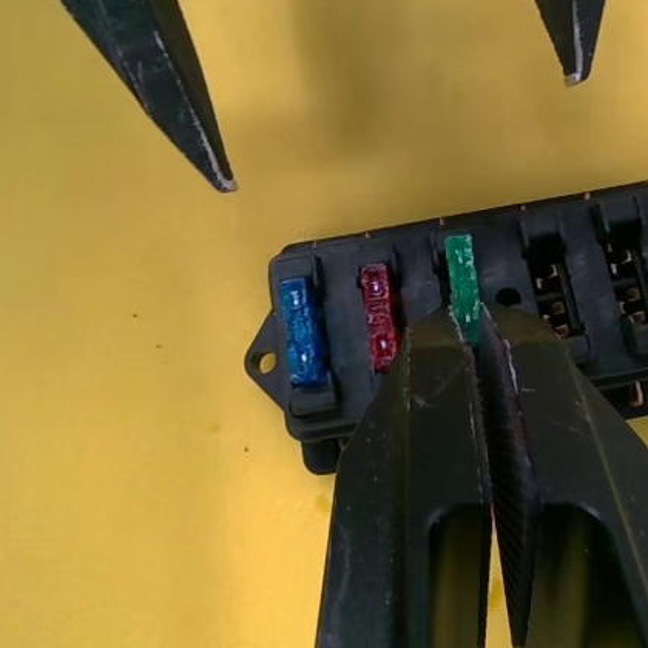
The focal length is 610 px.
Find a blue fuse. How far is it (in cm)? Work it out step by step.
Location: (307, 343)
Endpoints: (295, 277), (311, 386)
Size in pixels = √((311 − 295)² + (386 − 277)²) = 110 px
Physical size ≈ 2.2 cm
Distance = focal length × physical size / size in pixels = 610 × 2.2 / 110 = 12.2 cm
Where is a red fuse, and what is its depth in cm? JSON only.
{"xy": [375, 278], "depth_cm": 12.4}
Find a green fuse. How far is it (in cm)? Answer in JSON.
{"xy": [465, 297], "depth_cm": 10.1}
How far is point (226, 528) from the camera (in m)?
0.14
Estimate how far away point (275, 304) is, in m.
0.12
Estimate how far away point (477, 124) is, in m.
0.16
